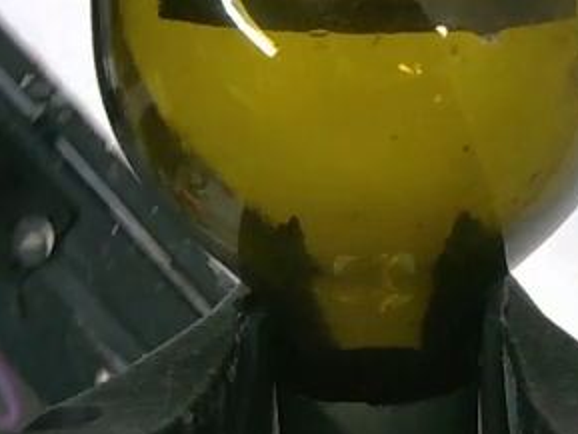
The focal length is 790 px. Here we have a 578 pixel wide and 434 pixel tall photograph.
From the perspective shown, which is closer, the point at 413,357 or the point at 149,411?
the point at 149,411

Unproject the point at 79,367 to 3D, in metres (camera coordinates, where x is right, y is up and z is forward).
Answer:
(-0.132, -0.096, 0.540)

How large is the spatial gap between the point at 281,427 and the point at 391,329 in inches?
0.96

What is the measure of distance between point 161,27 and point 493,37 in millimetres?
42

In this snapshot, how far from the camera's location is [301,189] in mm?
100

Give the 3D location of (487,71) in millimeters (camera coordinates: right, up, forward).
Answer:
(24, 18, 93)

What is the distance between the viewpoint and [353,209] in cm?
10.0

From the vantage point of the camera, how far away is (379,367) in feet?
0.365

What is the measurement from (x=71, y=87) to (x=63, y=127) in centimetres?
2.6

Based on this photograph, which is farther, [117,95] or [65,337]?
[65,337]

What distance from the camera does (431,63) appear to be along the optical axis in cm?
9.2

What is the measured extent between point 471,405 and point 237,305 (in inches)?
1.51

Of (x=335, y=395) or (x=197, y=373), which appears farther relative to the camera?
(x=335, y=395)

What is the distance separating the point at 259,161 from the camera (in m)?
0.101

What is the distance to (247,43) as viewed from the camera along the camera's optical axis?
96mm

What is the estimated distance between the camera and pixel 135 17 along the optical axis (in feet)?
0.350

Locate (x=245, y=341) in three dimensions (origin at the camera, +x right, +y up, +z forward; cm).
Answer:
(-0.5, -1.6, 10.3)

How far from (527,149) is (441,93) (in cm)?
1.5

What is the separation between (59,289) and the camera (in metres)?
0.544

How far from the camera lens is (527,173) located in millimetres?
101

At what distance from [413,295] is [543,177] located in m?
0.024

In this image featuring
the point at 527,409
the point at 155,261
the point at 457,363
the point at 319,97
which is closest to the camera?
the point at 527,409

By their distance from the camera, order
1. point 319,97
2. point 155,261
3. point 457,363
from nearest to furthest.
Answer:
point 319,97 < point 457,363 < point 155,261
